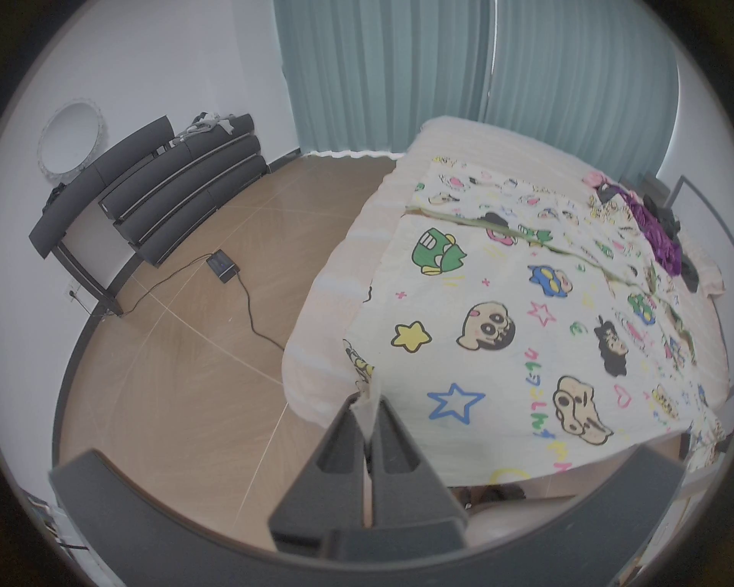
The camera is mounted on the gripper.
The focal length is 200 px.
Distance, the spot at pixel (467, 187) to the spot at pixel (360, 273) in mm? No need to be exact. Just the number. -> 237
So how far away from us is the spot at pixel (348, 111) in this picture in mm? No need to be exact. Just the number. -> 1304
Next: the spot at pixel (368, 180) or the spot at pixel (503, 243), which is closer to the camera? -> spot at pixel (503, 243)
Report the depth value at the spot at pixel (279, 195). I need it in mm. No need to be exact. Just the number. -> 1202
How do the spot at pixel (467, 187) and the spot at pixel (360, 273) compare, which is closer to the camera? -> spot at pixel (360, 273)
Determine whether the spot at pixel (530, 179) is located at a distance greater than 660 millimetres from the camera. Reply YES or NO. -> NO
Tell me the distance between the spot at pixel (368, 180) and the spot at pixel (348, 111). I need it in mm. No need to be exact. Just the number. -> 783
